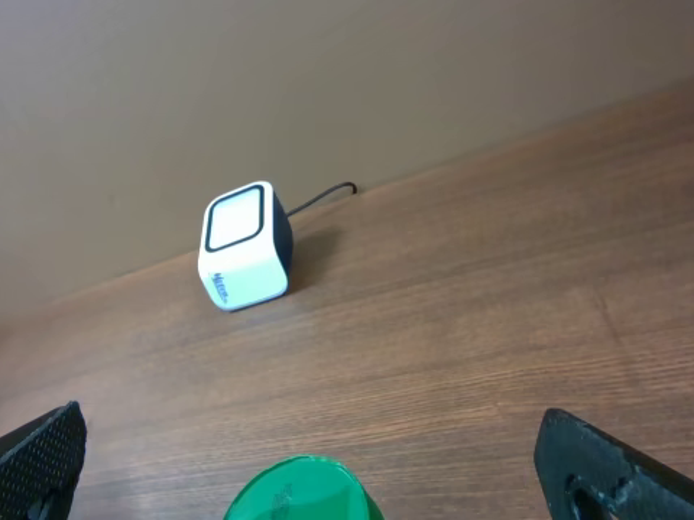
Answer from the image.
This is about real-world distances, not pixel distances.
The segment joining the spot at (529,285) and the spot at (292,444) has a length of 21 cm.
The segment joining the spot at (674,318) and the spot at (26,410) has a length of 60 cm.
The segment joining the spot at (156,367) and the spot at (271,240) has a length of 17 cm.
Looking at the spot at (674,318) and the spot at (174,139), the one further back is the spot at (174,139).
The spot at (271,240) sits 46 cm from the camera.
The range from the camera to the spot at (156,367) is 46 cm.
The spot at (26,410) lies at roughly 49 cm from the camera.
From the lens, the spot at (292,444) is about 32 cm away.
